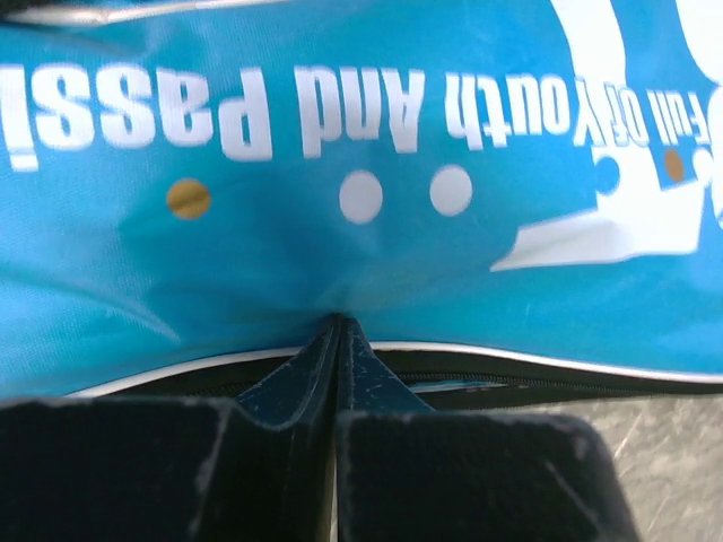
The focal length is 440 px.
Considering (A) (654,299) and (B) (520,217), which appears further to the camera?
(A) (654,299)

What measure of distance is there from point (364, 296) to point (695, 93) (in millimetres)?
144

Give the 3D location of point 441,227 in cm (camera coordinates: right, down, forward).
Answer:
(2.6, -1.5, 14.1)

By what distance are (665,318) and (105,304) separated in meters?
0.210

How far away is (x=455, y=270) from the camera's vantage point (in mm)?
149

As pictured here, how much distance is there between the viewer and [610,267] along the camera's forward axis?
0.164m

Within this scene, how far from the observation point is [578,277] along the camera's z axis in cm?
16.4

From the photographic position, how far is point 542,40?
14.0 cm

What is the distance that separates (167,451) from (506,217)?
0.132 metres

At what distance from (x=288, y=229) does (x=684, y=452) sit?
300mm

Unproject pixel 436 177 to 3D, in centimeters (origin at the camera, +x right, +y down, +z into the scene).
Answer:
(2.4, -3.0, 13.6)

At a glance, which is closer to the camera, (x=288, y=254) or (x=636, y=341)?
(x=288, y=254)

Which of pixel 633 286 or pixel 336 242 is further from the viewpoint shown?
pixel 633 286

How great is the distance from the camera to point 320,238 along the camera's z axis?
0.436 feet

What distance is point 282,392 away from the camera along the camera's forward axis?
0.274 feet

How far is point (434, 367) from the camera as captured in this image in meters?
0.167

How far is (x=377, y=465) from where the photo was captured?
0.102 ft

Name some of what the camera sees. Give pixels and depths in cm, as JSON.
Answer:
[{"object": "puckered teal fabric", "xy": [373, 237], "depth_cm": 13.6}]
